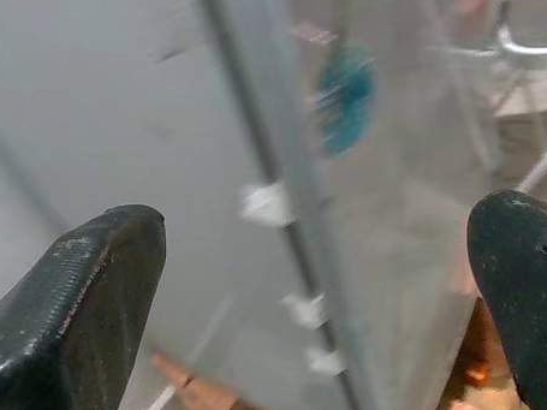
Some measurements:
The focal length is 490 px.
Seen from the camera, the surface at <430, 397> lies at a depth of 601 mm.
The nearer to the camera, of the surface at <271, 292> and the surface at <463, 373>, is the surface at <271, 292>.
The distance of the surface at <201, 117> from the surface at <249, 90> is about 48 mm.
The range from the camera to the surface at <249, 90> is 268 mm.
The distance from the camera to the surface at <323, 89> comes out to 281 mm.
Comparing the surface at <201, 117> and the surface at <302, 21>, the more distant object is the surface at <201, 117>.
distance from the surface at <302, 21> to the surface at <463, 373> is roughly 773 mm
